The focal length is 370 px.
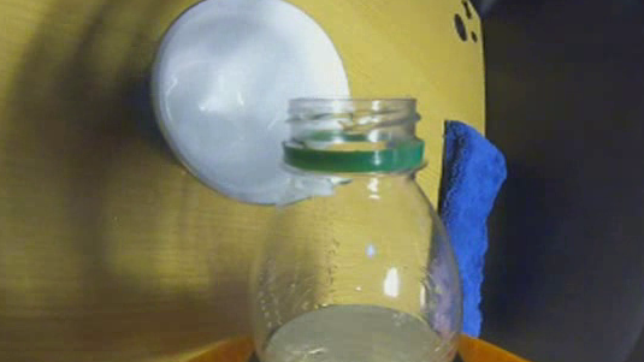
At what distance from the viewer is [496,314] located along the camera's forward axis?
1.413 ft

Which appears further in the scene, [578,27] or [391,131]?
[578,27]

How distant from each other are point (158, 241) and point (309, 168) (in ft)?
0.267

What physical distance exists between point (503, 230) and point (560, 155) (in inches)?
5.74

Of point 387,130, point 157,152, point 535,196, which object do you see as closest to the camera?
point 387,130

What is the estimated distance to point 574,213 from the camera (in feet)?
1.260

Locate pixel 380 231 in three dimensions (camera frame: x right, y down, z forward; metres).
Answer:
(0.014, 0.014, 0.089)

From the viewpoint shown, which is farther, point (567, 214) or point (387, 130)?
point (567, 214)

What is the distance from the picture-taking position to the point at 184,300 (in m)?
0.139

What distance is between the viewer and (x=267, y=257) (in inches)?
3.90

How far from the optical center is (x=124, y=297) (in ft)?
0.388

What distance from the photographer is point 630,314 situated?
0.286 m

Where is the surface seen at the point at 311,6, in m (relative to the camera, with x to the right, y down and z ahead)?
(-0.009, -0.122, 0.198)

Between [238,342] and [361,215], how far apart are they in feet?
0.278

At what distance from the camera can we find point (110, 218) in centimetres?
11.5

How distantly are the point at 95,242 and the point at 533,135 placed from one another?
1.697 ft

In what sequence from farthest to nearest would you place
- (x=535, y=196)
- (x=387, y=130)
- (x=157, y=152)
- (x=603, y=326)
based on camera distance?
(x=535, y=196)
(x=603, y=326)
(x=157, y=152)
(x=387, y=130)

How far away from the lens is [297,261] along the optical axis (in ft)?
0.301

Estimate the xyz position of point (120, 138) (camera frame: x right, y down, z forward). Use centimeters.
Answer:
(-7.5, -2.0, 11.9)

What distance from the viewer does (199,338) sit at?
0.466ft

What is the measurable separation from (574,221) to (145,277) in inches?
18.50

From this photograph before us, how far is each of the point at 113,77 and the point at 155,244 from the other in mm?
76

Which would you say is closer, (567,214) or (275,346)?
(275,346)
